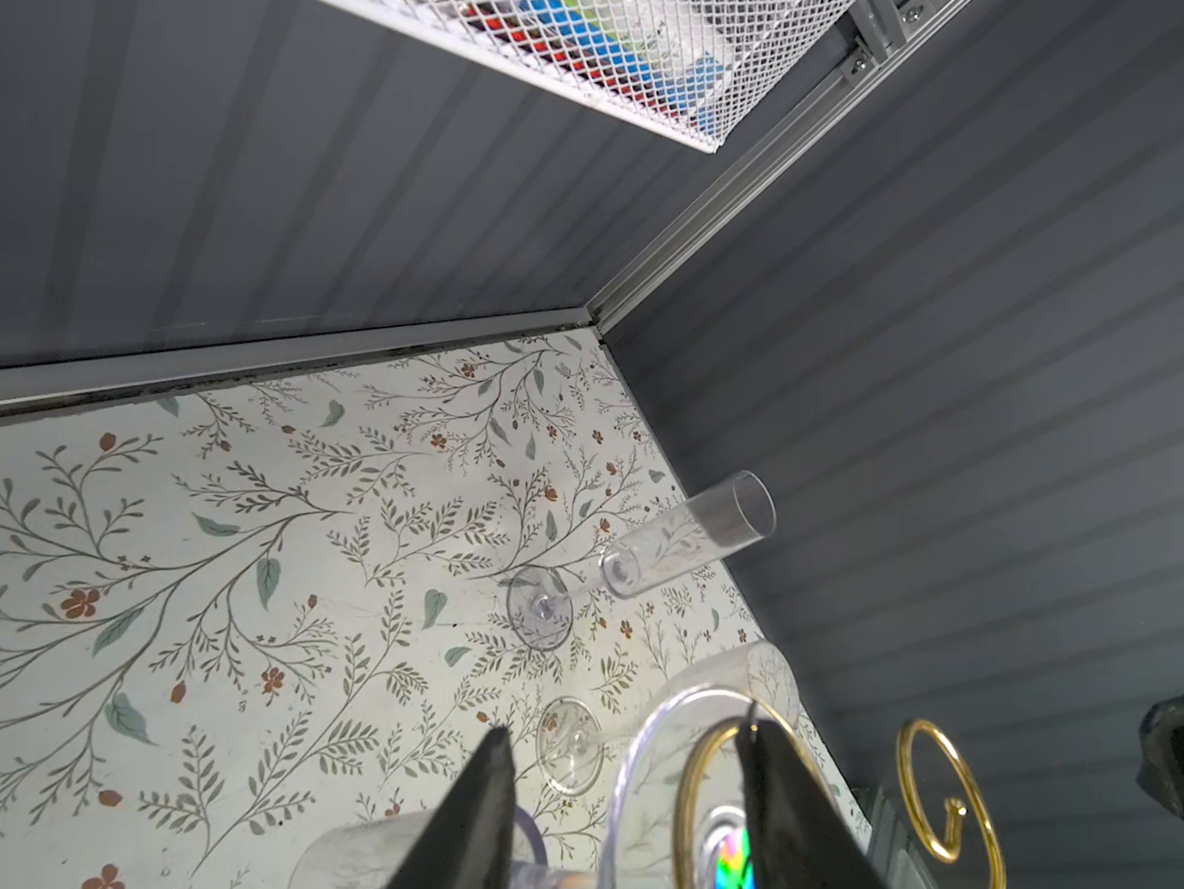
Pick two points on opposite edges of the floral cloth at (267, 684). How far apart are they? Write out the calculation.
Actual span ≈ 28.8 cm
Edge pixels: (219, 391), (296, 860)
Span in pixels = sqrt((296 - 219)^2 + (860 - 391)^2) = 475 px
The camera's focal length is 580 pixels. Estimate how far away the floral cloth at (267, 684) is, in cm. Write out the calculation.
Depth = focal length * actual span / span in pixels = 580 * 28.8 / 475 = 35.2 cm
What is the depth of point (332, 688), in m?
0.38
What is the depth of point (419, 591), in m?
0.45
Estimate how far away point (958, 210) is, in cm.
60.2
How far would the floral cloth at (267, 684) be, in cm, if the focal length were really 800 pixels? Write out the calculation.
Depth = focal length * actual span / span in pixels = 800 * 28.8 / 475 = 48.5 cm
